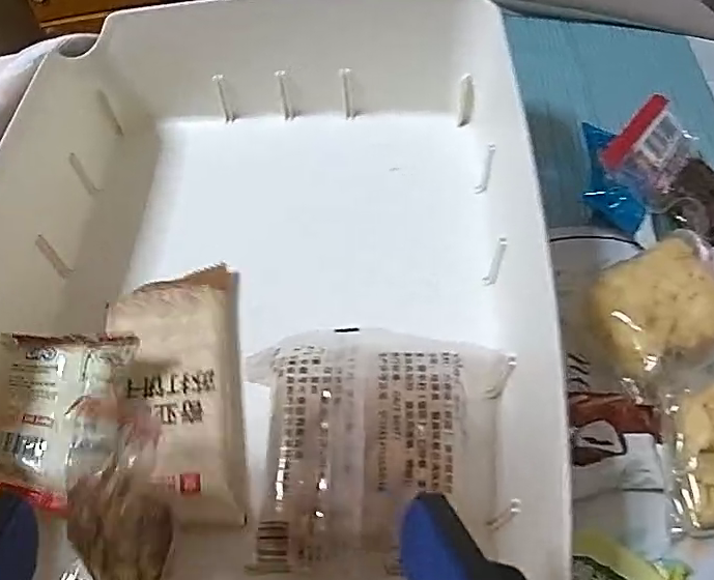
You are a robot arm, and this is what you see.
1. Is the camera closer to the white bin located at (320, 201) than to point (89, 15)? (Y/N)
Y
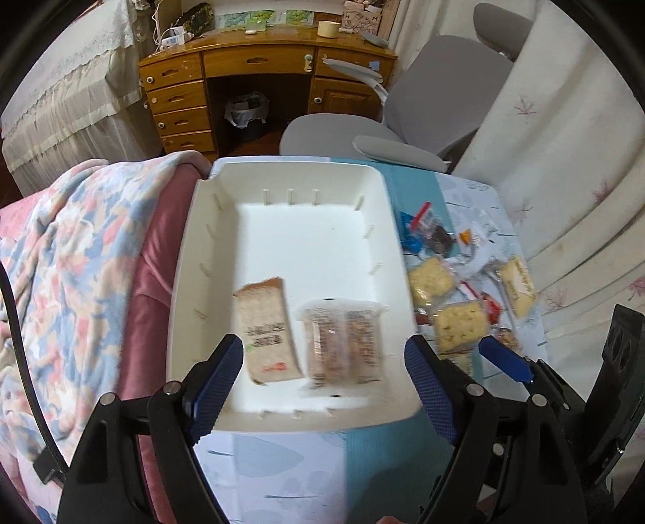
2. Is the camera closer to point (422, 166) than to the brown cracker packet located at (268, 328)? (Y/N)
N
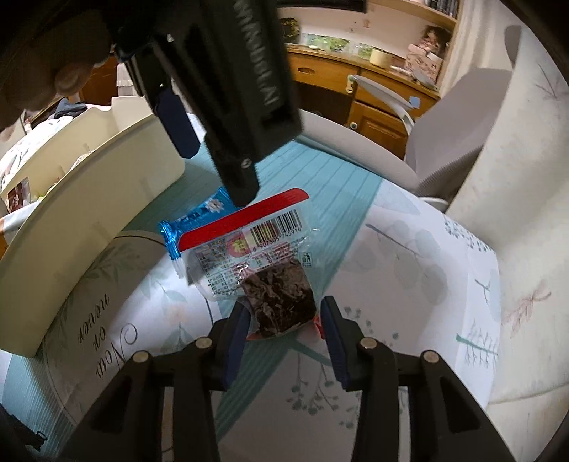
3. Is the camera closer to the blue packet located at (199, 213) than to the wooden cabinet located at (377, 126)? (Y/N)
Y
